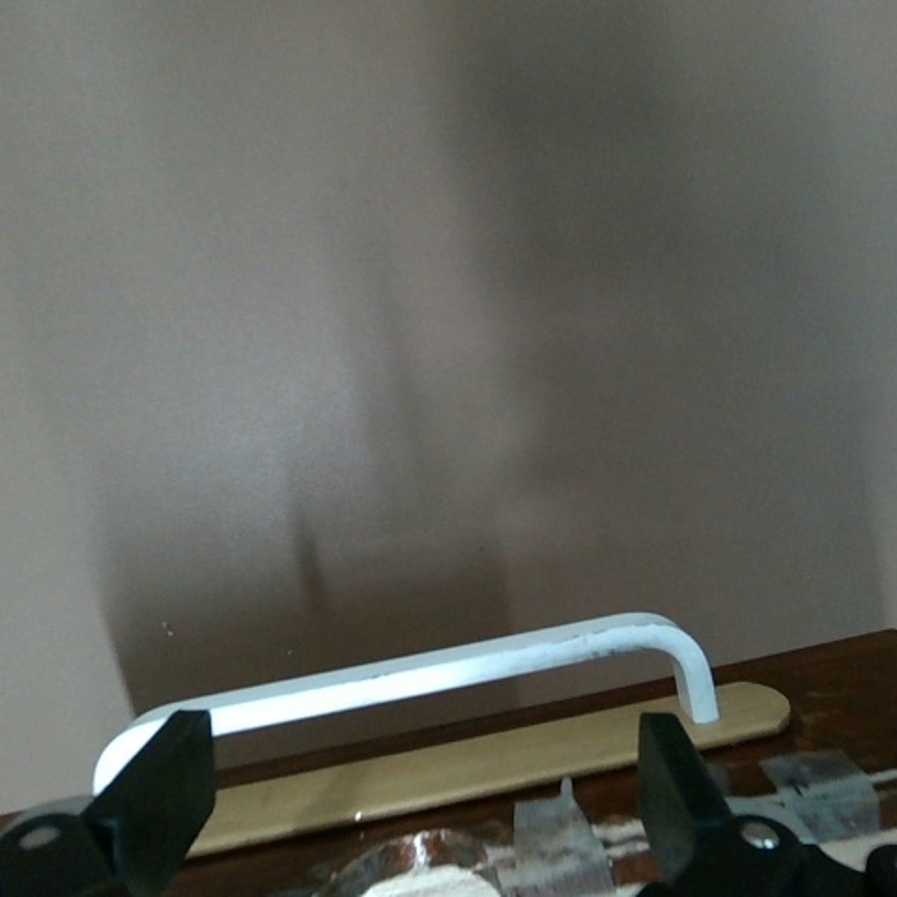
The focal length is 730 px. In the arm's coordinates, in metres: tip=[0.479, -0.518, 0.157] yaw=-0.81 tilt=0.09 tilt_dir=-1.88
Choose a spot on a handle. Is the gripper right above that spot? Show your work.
Handle: pixel (430, 671)
Where the gripper would land: (429, 673)
Gap right in the picture ≈ 0.000 m
Gap up in the picture ≈ 0.000 m
Picture right, in the arm's axes = (cos(yaw), sin(yaw)) = (cos(-0.81), sin(-0.81)) = (0.689, -0.724)
Picture up, in the arm's axes = (-sin(yaw), cos(yaw)) = (0.724, 0.689)
Move = gap right * picture right + gap up * picture up = 0.000 * (0.689, -0.724) + 0.000 * (0.724, 0.689) = (0.000, 0.000) m
Target = tip + move = (0.479, -0.518) + (0.000, 0.000) = (0.479, -0.518) m
Length of the move = sqrt(0.000^2 + 0.000^2) = 0.000 m
Lined up (within 0.02 m)? 0.000 < 0.02, so yes
